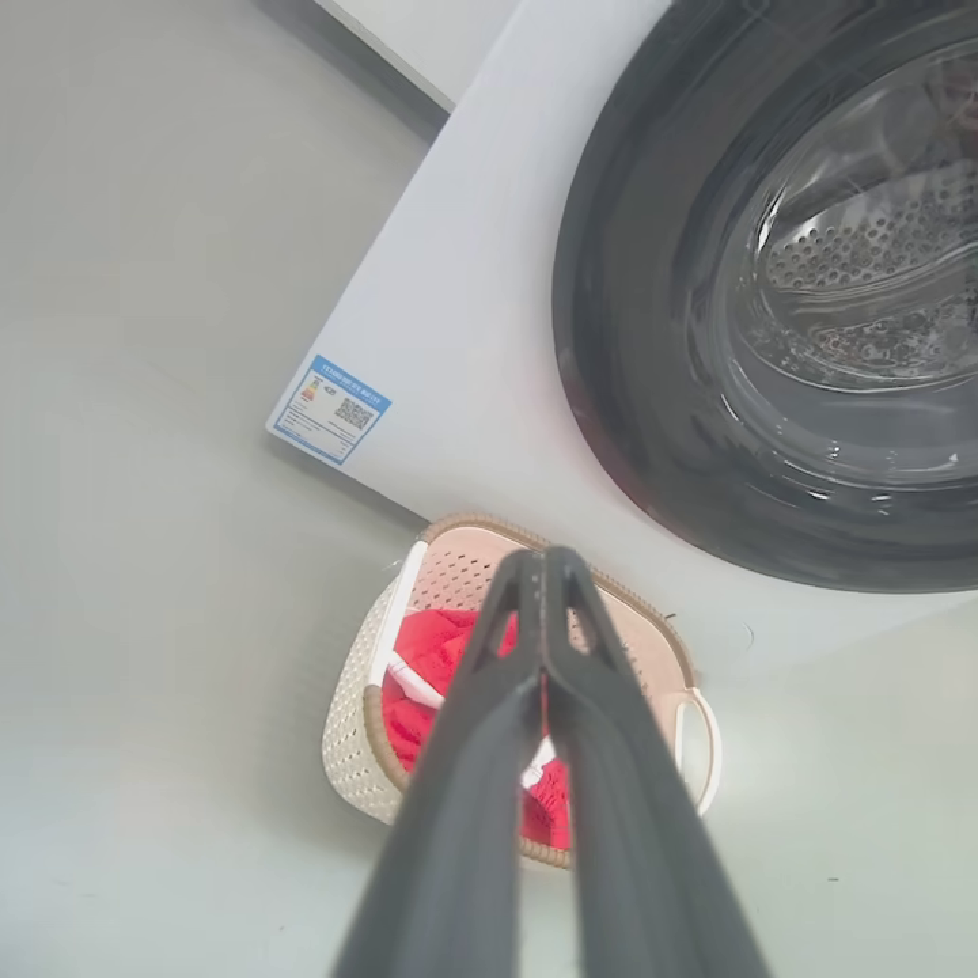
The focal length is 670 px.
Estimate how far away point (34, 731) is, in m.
0.426
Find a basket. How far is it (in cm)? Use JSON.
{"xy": [461, 548], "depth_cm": 56.5}
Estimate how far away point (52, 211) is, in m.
0.605
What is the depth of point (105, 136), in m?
0.681
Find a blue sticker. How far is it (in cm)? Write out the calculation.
Position in the image: (333, 409)
Endpoints: (295, 391), (364, 435)
Size in the image = √((364 - 295)² + (435 - 391)²) = 82 px
True size ≈ 6.7 cm
Depth = focal length × true size / size in the image = 670 × 6.7 / 82 = 54.7 cm
